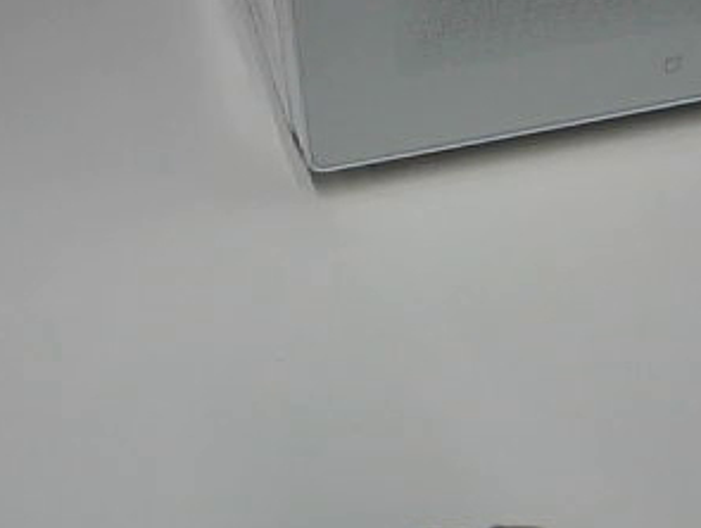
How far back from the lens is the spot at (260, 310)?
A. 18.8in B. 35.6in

A. 18.8in

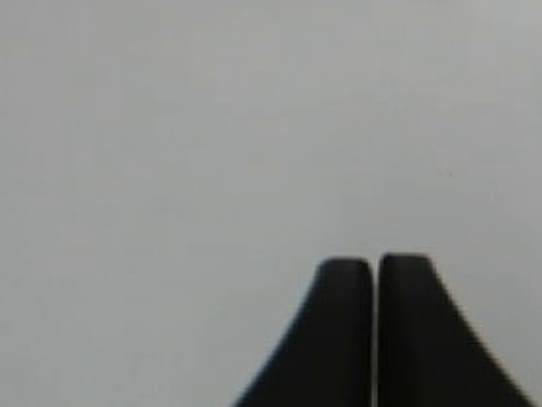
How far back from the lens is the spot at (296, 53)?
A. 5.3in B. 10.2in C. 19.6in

C. 19.6in

